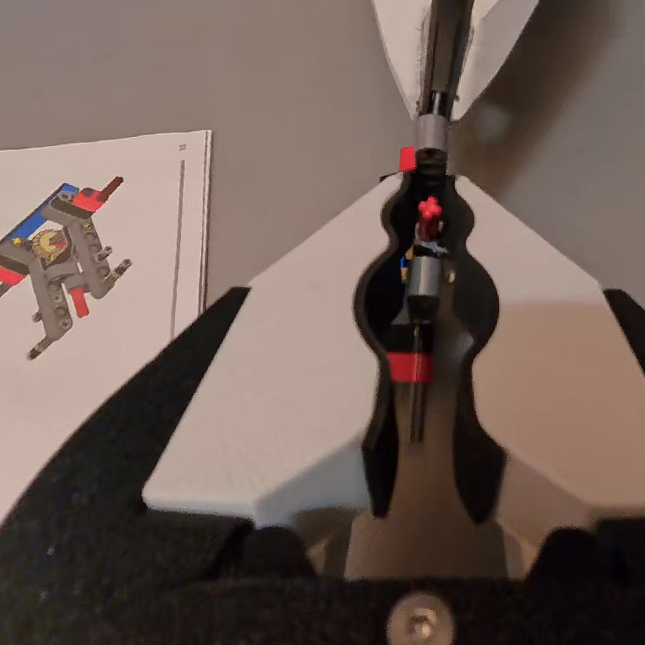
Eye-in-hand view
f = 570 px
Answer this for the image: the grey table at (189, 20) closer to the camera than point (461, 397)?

no

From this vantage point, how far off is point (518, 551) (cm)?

15.4 centimeters

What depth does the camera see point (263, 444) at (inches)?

3.0 inches

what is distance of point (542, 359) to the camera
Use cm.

8.0 centimeters

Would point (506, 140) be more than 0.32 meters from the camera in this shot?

no

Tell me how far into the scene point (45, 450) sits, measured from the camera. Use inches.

7.2 inches

